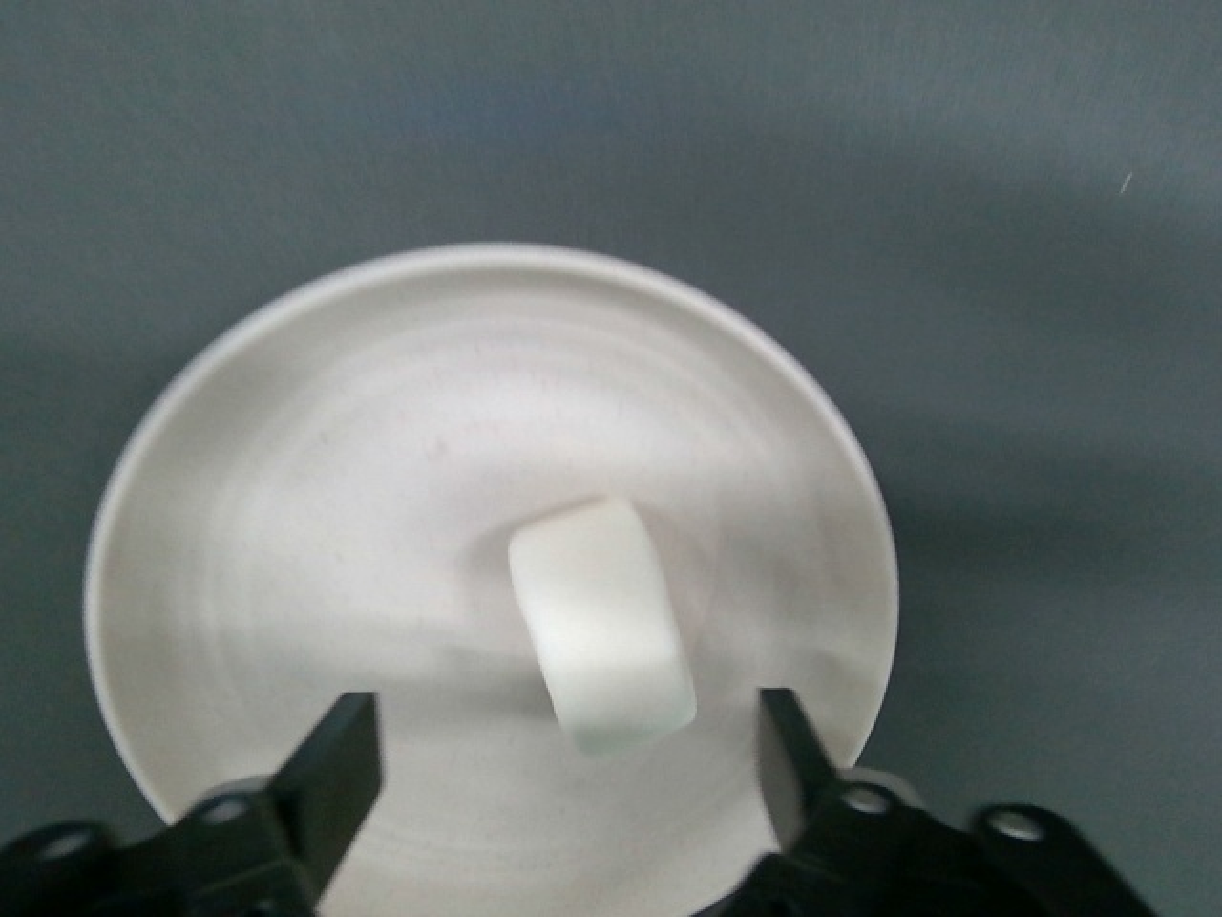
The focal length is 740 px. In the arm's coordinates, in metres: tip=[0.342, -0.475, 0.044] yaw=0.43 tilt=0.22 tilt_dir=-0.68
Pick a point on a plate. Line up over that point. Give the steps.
Plate: pixel (316, 501)
Going straight down, the gripper lands at: (564, 649)
Offset right in the picture ≈ -0.061 m
Offset up in the picture ≈ 0.048 m
Picture right, in the arm's axes = (cos(yaw), sin(yaw)) = (cos(0.43), sin(0.43)) = (0.909, 0.417)
Picture up, in the arm's axes = (-sin(yaw), cos(yaw)) = (-0.417, 0.909)
Move = offset right × picture right + offset up × picture up = -0.061 × (0.909, 0.417) + 0.048 × (-0.417, 0.909) = (-0.075, 0.018) m
Target = tip + move = (0.342, -0.475) + (-0.075, 0.018) = (0.267, -0.457) m
Distance to move = √((-0.075)² + 0.018²) = 0.077 m
Lined up already (within 0.02 m)? 0.077 ≥ 0.02, so no
